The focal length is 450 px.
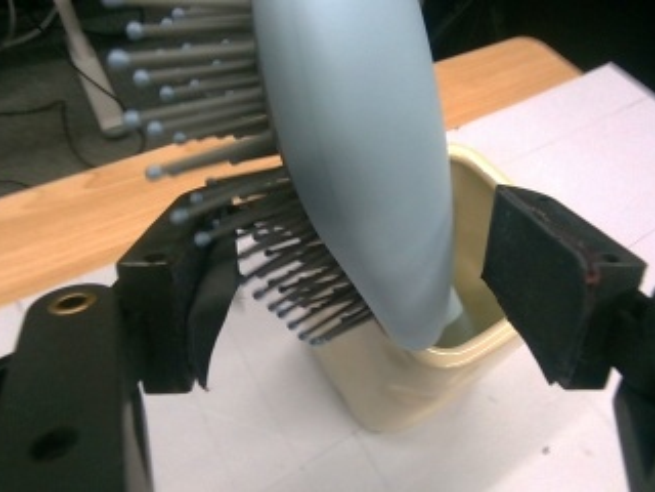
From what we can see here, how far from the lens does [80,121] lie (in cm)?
125.1

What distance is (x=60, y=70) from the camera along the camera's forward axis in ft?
4.464

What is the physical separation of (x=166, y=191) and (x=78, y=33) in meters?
1.292

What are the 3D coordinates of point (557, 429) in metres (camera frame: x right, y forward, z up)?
(0.123, 0.231, -0.098)

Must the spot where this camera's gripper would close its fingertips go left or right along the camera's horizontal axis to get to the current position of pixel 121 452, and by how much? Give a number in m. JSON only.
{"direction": "left", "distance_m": 0.031}

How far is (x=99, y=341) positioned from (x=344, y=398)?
18.3 centimetres

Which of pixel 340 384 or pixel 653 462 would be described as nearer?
pixel 653 462

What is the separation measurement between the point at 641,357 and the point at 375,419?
0.144 metres

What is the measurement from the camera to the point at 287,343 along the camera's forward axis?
0.246 metres

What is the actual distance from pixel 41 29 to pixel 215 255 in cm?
168.2

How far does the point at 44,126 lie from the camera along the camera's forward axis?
4.031 feet

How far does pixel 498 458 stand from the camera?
22.1 centimetres

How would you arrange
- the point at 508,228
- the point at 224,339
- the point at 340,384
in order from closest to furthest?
1. the point at 508,228
2. the point at 340,384
3. the point at 224,339

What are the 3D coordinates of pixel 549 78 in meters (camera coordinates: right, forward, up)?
(0.222, 0.435, 0.167)

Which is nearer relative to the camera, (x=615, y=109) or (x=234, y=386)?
(x=234, y=386)

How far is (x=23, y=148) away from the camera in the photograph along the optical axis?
1180mm

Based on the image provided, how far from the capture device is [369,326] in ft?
0.490

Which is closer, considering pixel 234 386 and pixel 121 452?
pixel 121 452

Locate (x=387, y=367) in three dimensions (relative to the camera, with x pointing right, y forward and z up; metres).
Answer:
(0.021, 0.153, -0.042)

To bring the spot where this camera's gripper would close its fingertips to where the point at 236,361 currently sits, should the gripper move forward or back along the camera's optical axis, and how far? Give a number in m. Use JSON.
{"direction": "forward", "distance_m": 0.131}

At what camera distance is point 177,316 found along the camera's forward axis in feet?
0.261

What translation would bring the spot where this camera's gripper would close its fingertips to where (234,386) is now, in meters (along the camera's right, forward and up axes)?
(-0.056, 0.123, -0.077)

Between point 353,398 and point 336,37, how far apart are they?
16.9 centimetres

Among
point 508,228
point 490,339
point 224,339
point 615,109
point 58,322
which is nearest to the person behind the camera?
point 58,322

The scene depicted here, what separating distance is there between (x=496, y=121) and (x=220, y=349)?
287mm

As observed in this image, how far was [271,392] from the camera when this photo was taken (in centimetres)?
23.1

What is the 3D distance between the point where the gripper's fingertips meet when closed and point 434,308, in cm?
2.8
